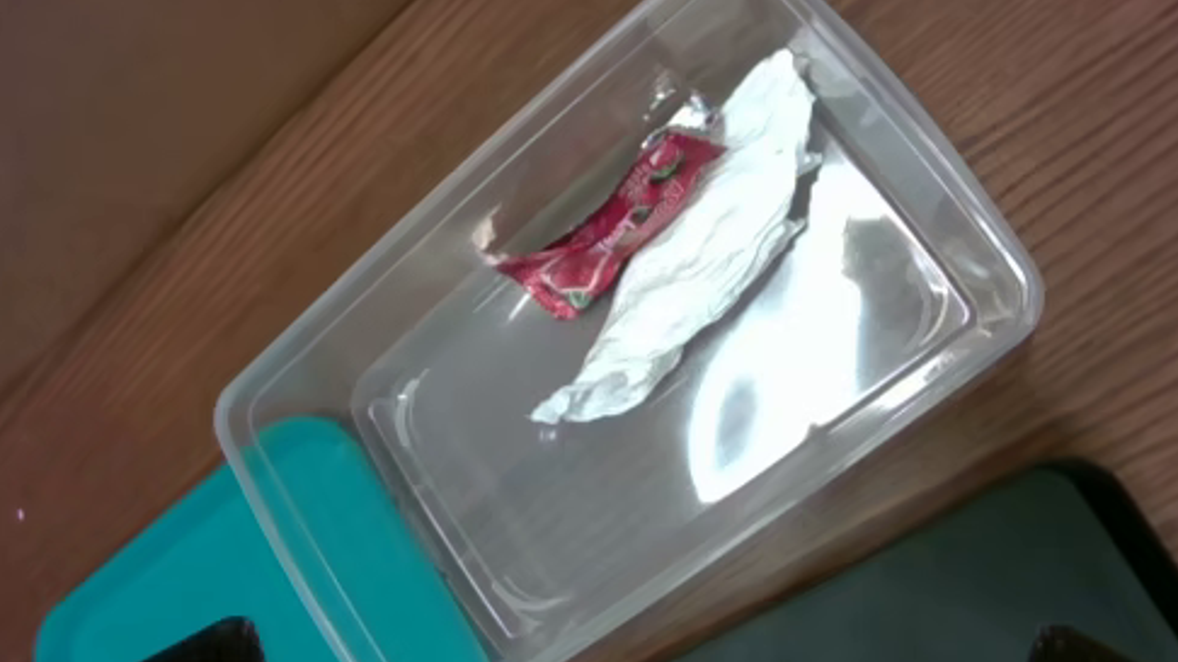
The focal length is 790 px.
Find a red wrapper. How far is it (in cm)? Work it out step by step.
Position in the image: (563, 272)
Edges: (532, 293), (711, 141)
Size in pixels = √((711 − 532)² + (293 − 141)²) = 235 px
Real size ≈ 11.5 cm
Depth = focal length × real size ÷ size in pixels = 790 × 11.5 ÷ 235 = 38.7 cm
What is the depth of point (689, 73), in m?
0.37
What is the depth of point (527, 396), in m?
0.43
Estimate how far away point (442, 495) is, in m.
0.44
